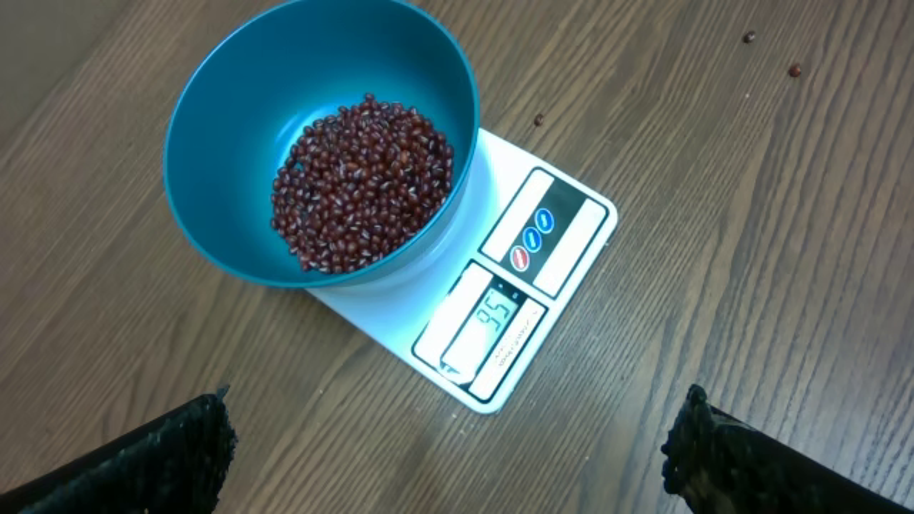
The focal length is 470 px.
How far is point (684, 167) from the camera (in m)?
0.30
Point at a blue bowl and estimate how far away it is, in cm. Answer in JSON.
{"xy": [322, 52], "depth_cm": 28.2}
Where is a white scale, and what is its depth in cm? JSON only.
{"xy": [461, 311], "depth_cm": 27.8}
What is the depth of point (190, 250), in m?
0.34
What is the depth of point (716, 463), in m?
0.08
